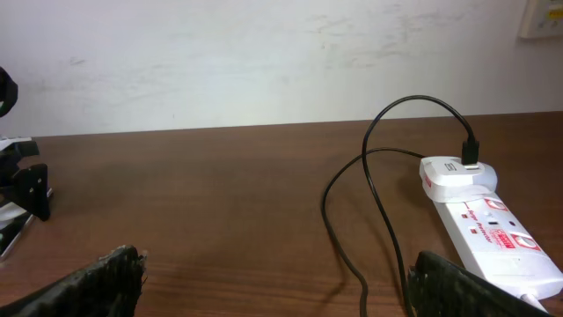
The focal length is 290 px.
The vector from the surface at (230, 149) to the surface at (237, 39) has a length of 22.0cm.
The z-distance from the camera to the surface at (135, 121) is 68.8cm.
Depth-wise, of the surface at (230, 149) and the surface at (160, 283), the nearer is the surface at (160, 283).
The image puts the surface at (388, 199) at a depth of 38.2cm.
Measured from the camera, the surface at (404, 89) is 57.7cm away.
Of the surface at (237, 39) and the surface at (430, 278), the one sitting further away is the surface at (237, 39).
